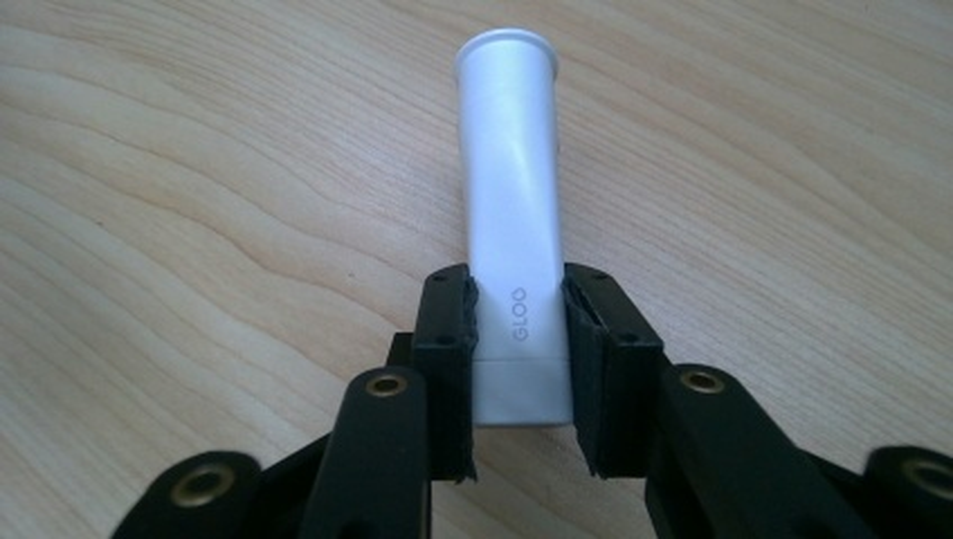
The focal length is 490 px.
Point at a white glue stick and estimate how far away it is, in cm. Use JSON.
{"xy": [506, 57], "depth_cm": 9.1}
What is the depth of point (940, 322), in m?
0.135
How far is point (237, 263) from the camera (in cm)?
13.8
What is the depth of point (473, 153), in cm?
9.0
